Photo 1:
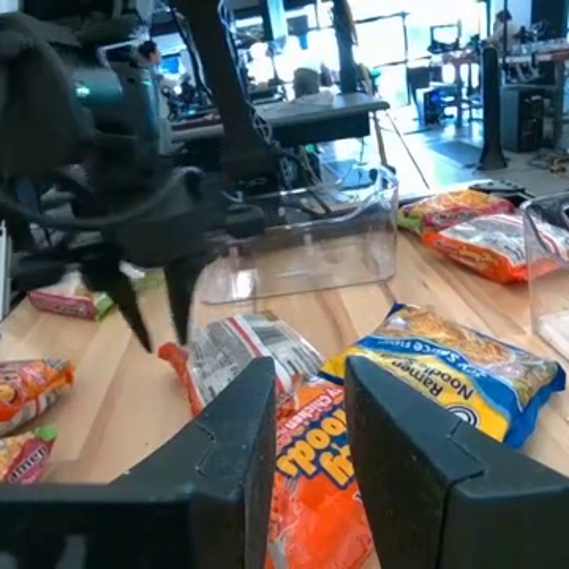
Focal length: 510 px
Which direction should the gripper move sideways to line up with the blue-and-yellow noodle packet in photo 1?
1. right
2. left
1

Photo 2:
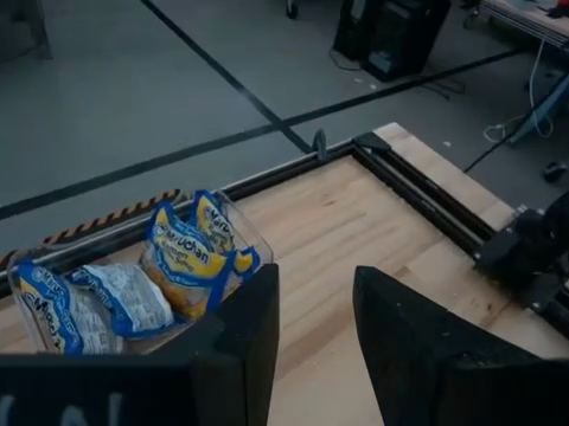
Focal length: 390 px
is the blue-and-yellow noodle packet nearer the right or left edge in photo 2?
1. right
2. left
2

